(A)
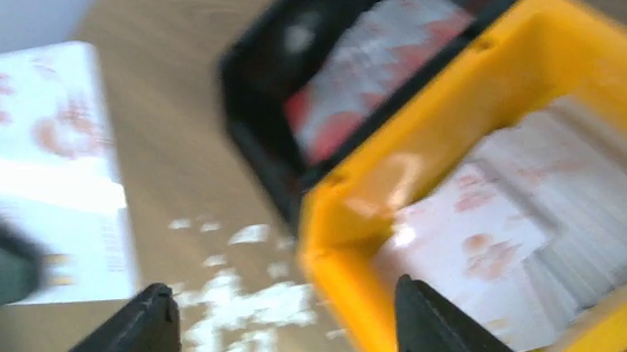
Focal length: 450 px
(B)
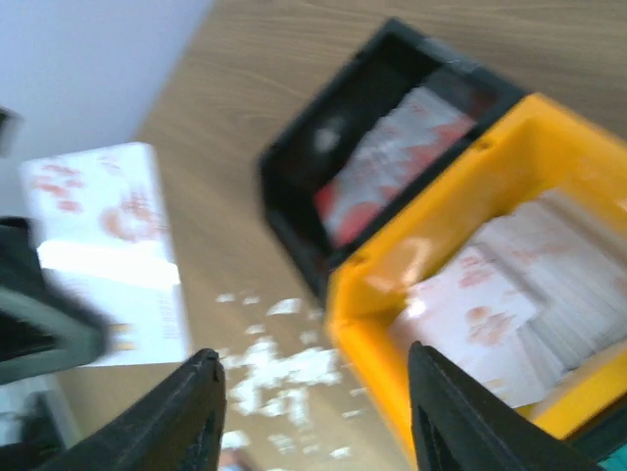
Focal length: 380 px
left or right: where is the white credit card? left
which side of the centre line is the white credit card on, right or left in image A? left
